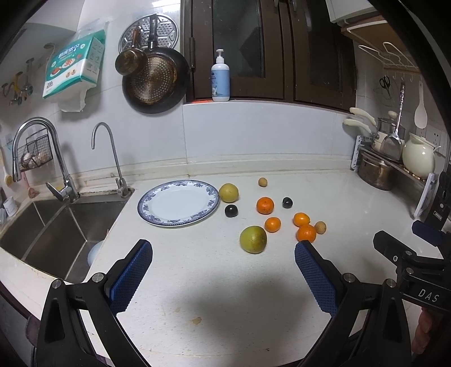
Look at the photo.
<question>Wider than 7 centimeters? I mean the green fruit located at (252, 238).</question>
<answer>No</answer>
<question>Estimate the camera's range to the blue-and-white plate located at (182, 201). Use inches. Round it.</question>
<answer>18 inches</answer>
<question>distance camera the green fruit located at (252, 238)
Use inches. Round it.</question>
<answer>11 inches</answer>
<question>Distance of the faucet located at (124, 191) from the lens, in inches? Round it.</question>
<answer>20 inches</answer>
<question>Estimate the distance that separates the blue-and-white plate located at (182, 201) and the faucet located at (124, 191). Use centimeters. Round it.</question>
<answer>23 centimeters</answer>
